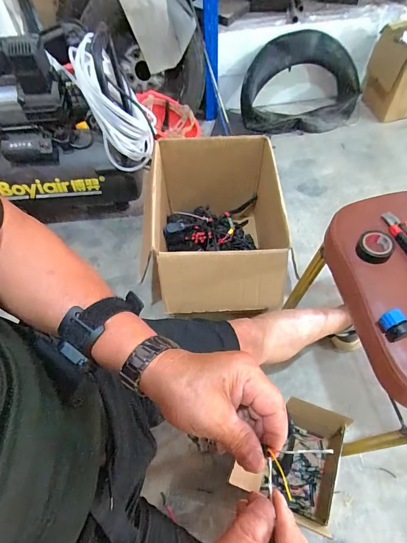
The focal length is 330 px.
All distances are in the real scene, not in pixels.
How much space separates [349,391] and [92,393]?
73.6cm

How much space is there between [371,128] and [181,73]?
2.614 feet

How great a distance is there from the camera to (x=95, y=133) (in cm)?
98.6

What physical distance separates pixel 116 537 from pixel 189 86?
1378 mm

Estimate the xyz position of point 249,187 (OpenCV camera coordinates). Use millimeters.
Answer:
(141, -237, 1028)

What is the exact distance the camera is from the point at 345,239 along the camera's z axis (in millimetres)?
545

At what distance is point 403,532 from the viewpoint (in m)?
0.629

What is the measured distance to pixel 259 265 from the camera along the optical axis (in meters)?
0.717

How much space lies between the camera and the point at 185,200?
3.565 feet

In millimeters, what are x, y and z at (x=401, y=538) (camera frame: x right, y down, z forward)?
(435, 588, 622)

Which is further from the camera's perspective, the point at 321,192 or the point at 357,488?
the point at 321,192

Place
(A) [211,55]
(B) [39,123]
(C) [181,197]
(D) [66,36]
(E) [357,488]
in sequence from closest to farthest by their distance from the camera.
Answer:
(E) [357,488] < (B) [39,123] < (C) [181,197] < (D) [66,36] < (A) [211,55]

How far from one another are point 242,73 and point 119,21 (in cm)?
46.9

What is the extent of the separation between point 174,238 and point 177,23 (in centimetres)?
81.6

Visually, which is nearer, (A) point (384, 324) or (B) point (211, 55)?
(A) point (384, 324)

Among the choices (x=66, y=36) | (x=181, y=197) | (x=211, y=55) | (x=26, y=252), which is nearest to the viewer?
(x=26, y=252)

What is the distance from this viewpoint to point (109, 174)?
1019 millimetres

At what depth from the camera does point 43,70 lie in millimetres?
843

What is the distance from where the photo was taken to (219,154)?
974 millimetres

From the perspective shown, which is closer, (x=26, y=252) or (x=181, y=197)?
(x=26, y=252)

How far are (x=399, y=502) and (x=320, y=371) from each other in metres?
0.339

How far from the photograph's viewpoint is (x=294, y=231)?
3.695 ft

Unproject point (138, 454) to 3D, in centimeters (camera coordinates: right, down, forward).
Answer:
(-8.7, 24.9, 41.2)
